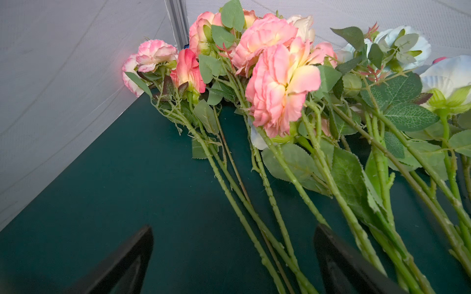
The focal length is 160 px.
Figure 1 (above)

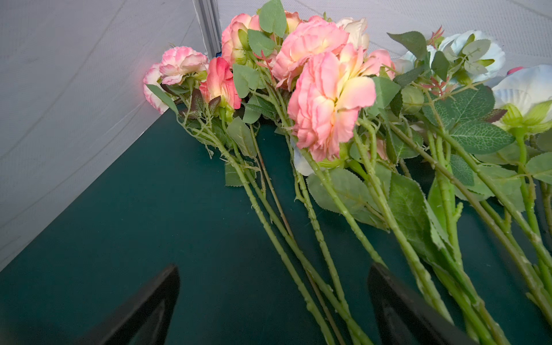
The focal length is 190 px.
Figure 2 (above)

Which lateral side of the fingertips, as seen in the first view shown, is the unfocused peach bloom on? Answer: left
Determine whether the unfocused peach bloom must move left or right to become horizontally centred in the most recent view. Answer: right
